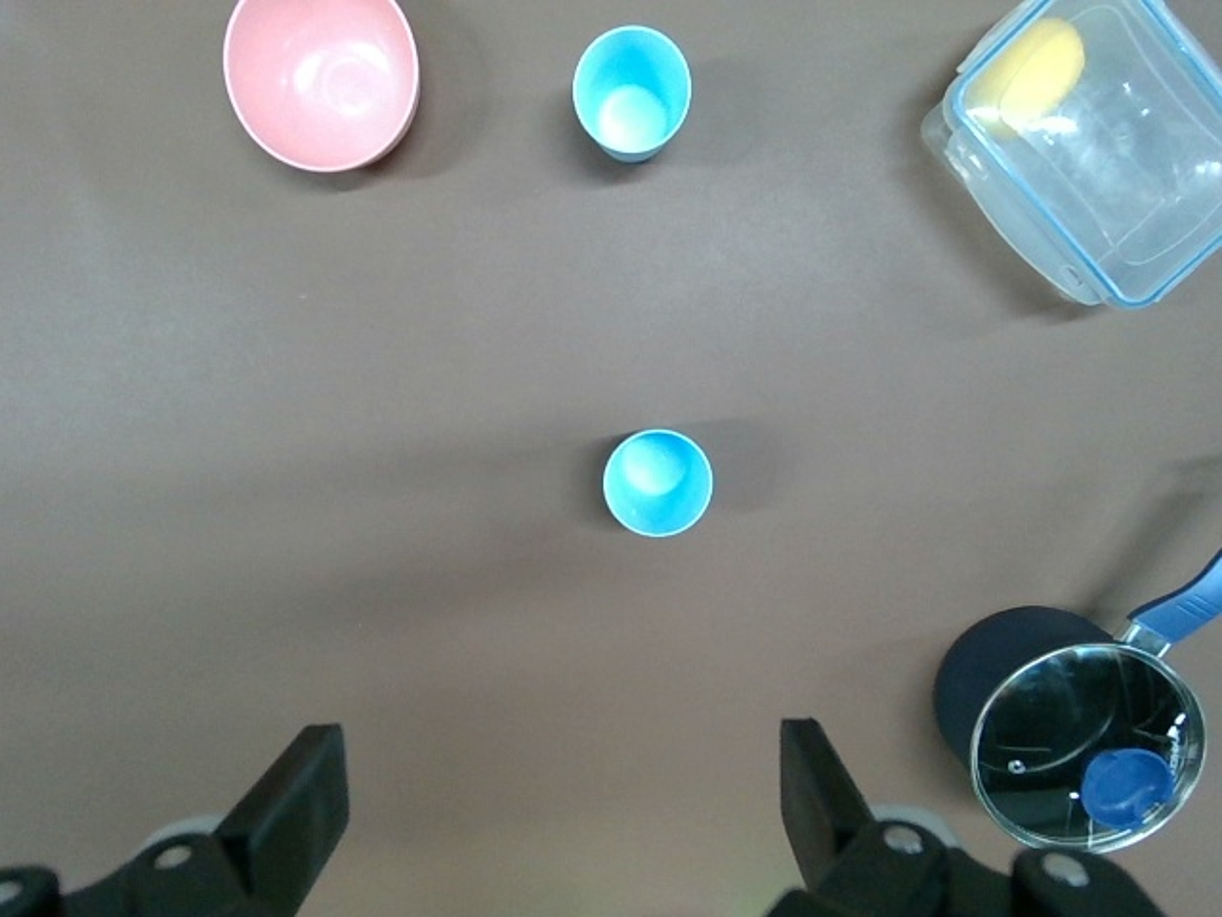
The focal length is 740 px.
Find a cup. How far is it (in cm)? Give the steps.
Position in the image: (634, 77)
Endpoints: (589, 46), (675, 133)
Span in pixels = sqrt((675 - 589)^2 + (133 - 46)^2) = 122 px
Physical span: about 8.0 cm
Depth = focal length * physical span / span in pixels = 740 * 8.0 / 122 = 48.5 cm
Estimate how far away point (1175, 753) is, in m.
0.53
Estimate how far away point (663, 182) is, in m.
0.55
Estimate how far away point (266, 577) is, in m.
0.63
